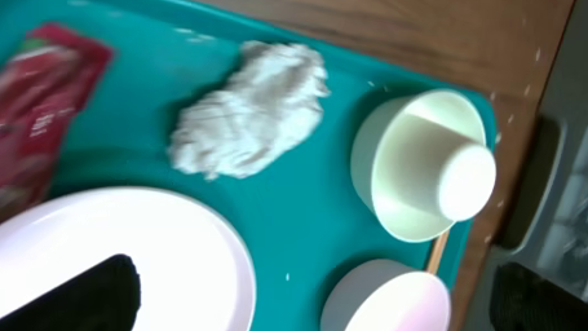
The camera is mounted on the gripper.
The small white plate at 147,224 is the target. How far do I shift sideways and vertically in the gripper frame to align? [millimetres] Left 107 mm / down 100 mm
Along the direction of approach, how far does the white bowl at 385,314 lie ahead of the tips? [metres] 0.209 m
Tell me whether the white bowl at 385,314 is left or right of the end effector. Right
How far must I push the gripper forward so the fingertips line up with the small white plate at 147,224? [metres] 0.143 m
